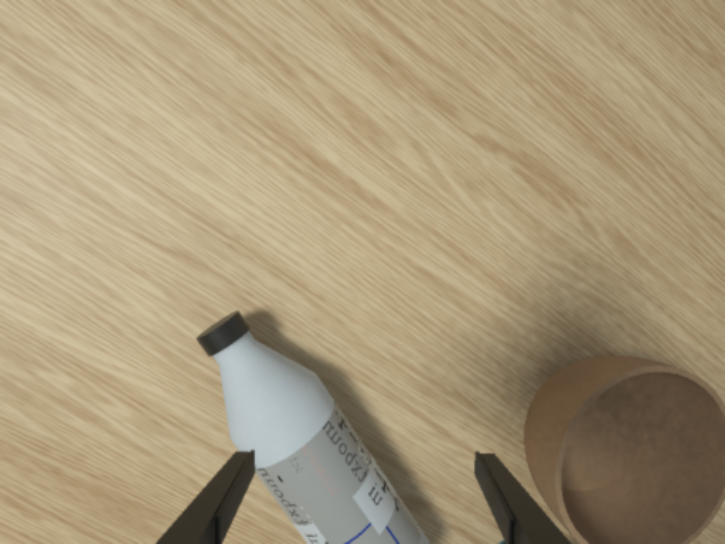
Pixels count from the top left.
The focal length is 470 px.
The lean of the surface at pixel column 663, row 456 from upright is 19 deg.
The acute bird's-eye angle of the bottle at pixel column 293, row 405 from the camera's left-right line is 58 deg.
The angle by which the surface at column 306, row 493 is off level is 14 deg.
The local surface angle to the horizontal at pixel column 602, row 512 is 72 deg.
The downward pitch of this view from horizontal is 78 deg.
